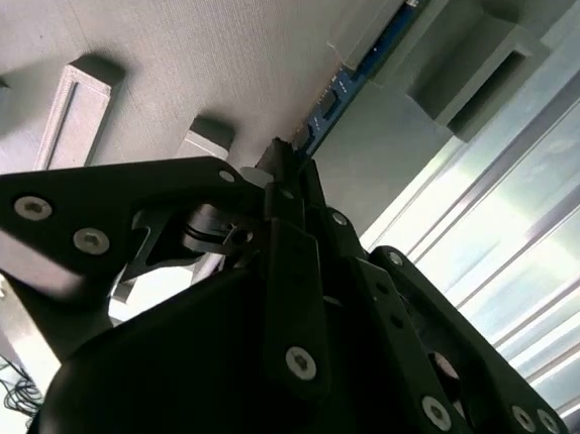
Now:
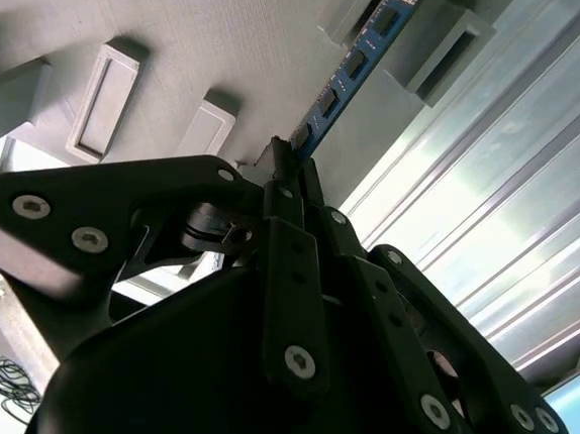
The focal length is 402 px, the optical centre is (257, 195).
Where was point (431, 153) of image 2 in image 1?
[464, 179]
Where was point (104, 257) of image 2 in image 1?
on the gripper
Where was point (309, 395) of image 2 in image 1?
on the gripper
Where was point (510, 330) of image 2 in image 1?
[563, 368]
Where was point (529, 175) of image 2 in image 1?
out of view
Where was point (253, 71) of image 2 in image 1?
[245, 97]
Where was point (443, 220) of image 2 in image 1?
[479, 252]
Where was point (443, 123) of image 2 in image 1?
[476, 144]
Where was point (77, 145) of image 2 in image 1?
hidden
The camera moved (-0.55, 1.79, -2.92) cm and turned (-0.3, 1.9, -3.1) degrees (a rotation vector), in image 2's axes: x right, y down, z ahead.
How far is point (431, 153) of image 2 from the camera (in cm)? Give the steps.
In image 1: (464, 179)
Lens distortion: small
Without the rotation = (464, 179) rotated by (0.3, -1.9, 3.1) degrees = (448, 188)
Parallax in y = 188 - 153 = 35 px
Pixels from centre = 188 - 195 = -7 px
Depth = (focal length * move down - pixels from centre * move ahead) / parallax = (402 * 1.79 - (-7) * (-2.92)) / 35 = (719.58 - 20.44) / 35 = 699.14 / 35 = 20.0 cm
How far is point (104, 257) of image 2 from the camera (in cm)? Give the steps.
In image 1: it moves with the camera, so can't triangulate
Depth by eye: about 7.1 cm
